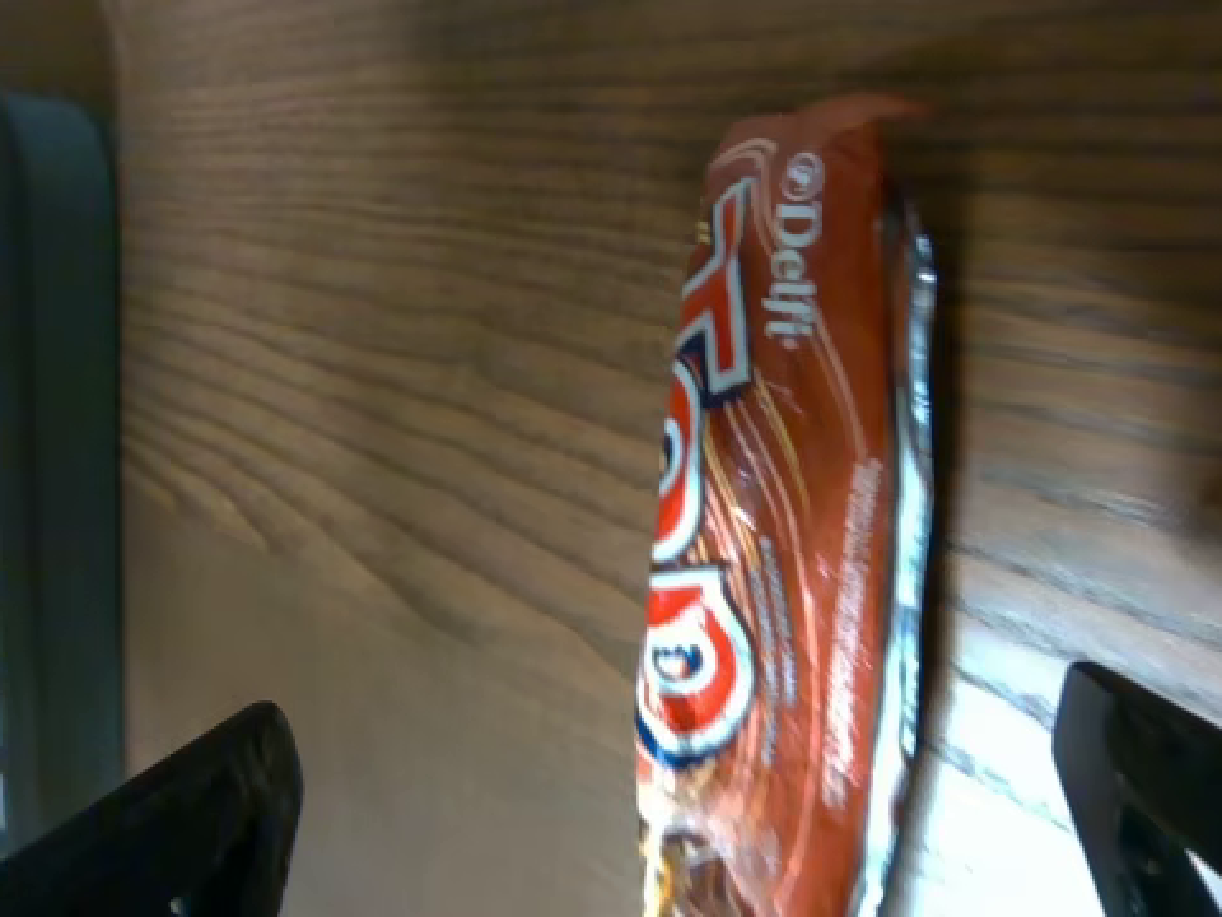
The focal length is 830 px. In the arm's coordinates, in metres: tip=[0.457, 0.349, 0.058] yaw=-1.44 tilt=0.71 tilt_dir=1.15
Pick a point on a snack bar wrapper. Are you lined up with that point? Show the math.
Snack bar wrapper: pixel (793, 533)
Where the gripper would land if lowered vertically: (811, 662)
Offset right in the image ≈ 0.000 m
Offset up in the image ≈ 0.021 m
Image right, in the arm's axes = (cos(yaw), sin(yaw)) = (cos(-1.44), sin(-1.44)) = (0.130, -0.991)
Image up, in the arm's axes = (-sin(yaw), cos(yaw)) = (0.991, 0.130)
Move = offset right · image right + offset up · image up = 0.000 · (0.130, -0.991) + 0.021 · (0.991, 0.130) = (0.021, 0.003) m
Goal = tip + move = (0.457, 0.349) + (0.021, 0.003) = (0.478, 0.352) m
Distance to move = √(0.021² + 0.003²) = 0.021 m
Lined up (within 0.02 m)? 0.021 ≥ 0.02, so no
